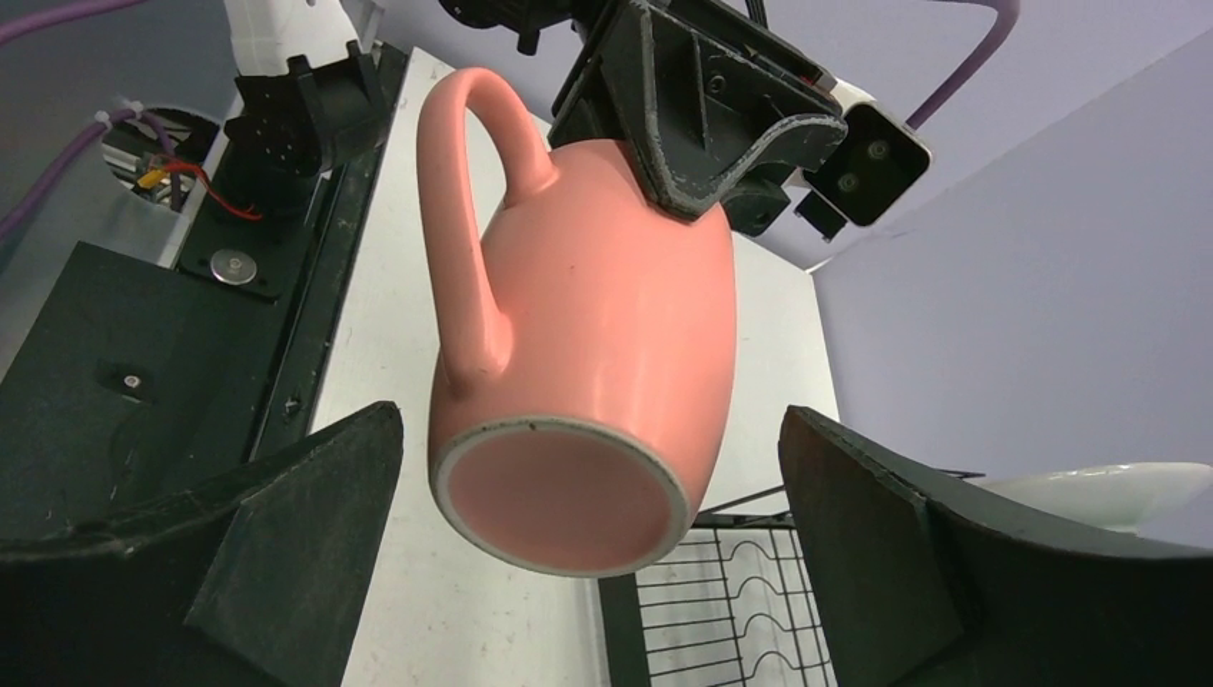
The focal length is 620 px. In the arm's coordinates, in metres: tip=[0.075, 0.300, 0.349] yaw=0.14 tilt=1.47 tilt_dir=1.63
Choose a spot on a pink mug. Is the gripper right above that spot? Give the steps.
Pink mug: pixel (587, 301)
Spot straight below the gripper: (589, 418)
Offset right in the image ≈ -0.017 m
Offset up in the image ≈ 0.014 m
Image right, in the arm's axes = (cos(yaw), sin(yaw)) = (cos(0.14), sin(0.14)) = (0.990, 0.140)
Image up, in the arm's axes = (-sin(yaw), cos(yaw)) = (-0.140, 0.990)
Move = offset right · image right + offset up · image up = -0.017 · (0.990, 0.140) + 0.014 · (-0.140, 0.990) = (-0.019, 0.011) m
Goal = tip + move = (0.075, 0.300) + (-0.019, 0.011) = (0.056, 0.311) m
Length of the move = √((-0.019)² + 0.011²) = 0.022 m
Lined up (within 0.02 m)? 0.022 ≥ 0.02, so no
